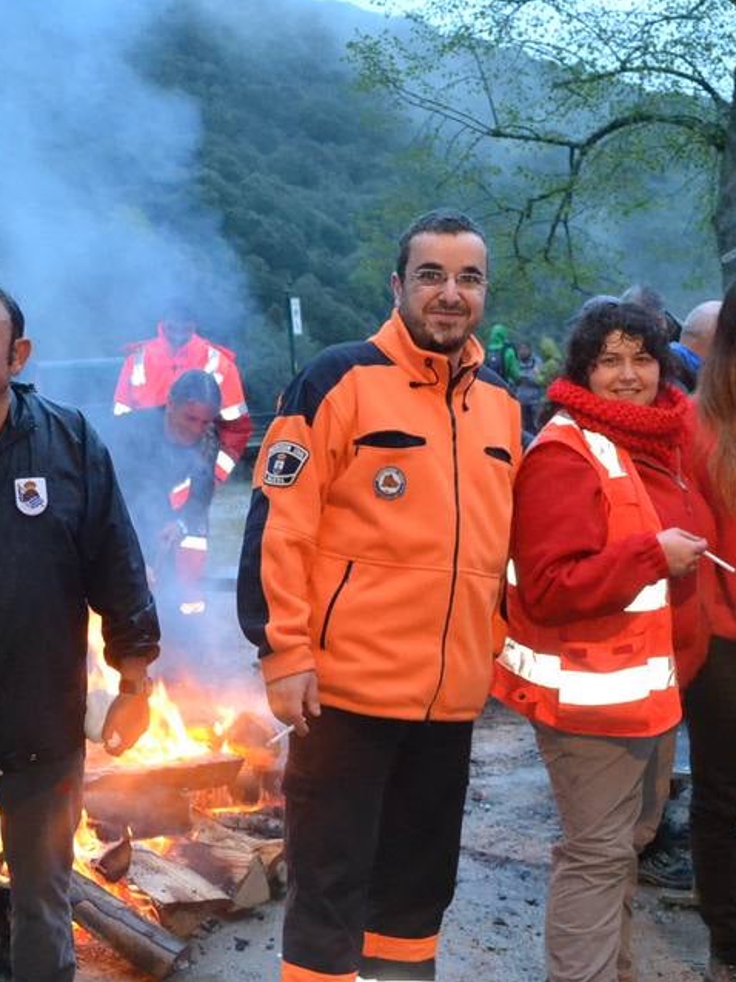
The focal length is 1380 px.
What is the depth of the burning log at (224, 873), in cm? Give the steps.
Edges: (188, 838), (263, 905)
Physical span ≈ 35.9 cm
Apparent span = √((263 − 188)² + (905 − 838)²) = 101 px
Depth = focal length × physical span ÷ apparent span = 1380 × 35.9 ÷ 101 = 490.5 cm
